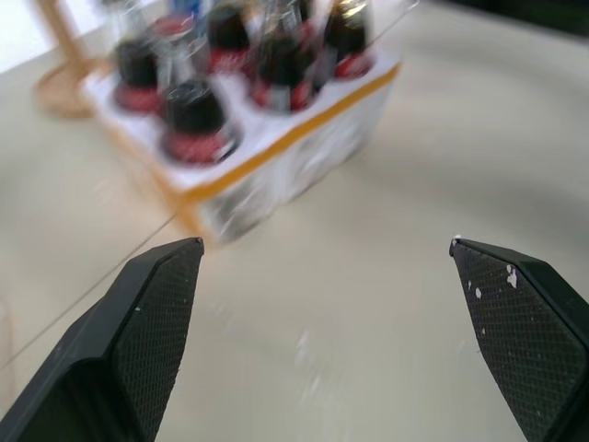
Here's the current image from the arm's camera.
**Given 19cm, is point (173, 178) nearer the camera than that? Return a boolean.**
False

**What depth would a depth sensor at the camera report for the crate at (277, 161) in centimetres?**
Approximately 31.3cm.

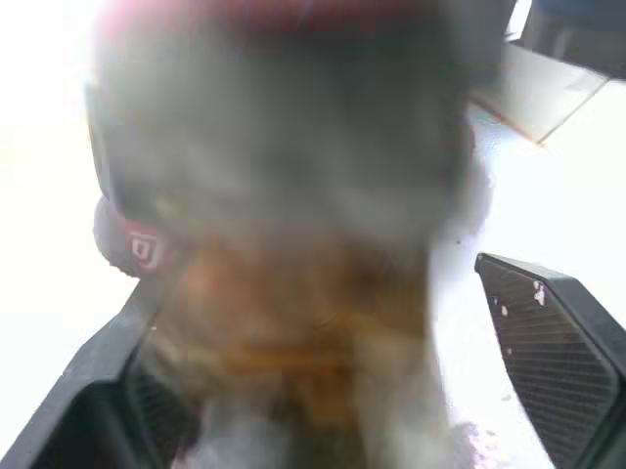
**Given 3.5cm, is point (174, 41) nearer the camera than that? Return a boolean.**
False

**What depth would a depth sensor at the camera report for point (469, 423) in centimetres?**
Approximately 11.0cm.

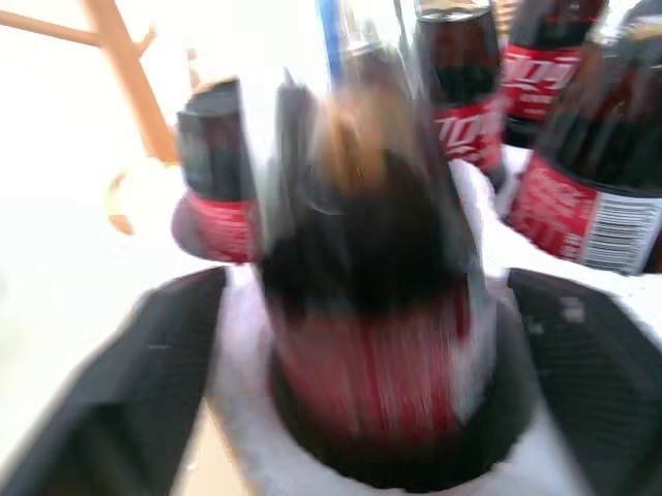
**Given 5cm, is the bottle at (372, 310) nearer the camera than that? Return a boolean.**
False

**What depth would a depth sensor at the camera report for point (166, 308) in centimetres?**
Approximately 7.3cm.

